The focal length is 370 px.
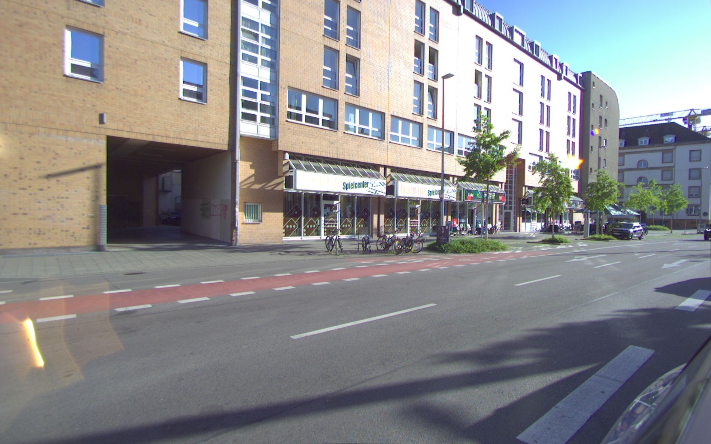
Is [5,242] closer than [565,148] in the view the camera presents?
Yes

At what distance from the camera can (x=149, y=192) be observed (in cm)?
3010

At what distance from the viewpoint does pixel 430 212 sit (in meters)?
28.3

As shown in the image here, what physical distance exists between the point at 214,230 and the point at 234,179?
10.8ft

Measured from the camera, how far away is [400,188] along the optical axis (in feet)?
79.2

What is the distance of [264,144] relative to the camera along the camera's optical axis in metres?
19.1

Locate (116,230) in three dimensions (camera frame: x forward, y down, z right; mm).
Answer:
(22420, 766, -14298)

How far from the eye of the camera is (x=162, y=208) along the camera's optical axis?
36133 millimetres

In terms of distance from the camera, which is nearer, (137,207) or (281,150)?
(281,150)

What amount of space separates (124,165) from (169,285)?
20.5 metres

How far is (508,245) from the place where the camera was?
68.4ft

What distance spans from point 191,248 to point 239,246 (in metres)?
2.13

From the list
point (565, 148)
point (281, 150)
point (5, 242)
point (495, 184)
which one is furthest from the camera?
point (565, 148)

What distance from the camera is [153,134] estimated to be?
1510 centimetres

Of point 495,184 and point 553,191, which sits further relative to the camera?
point 495,184

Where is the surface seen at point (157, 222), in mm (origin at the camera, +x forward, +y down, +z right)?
(30943, 363, -16222)

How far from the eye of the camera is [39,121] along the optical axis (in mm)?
12821

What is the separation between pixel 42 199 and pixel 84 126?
287 centimetres

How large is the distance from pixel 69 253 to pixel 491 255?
1650 cm

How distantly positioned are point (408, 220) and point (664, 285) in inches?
725

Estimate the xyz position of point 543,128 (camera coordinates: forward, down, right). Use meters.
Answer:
(39.44, -9.19, 20.64)

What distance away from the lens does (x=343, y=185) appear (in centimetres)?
2093

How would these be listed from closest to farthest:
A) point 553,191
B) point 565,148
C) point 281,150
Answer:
1. point 281,150
2. point 553,191
3. point 565,148
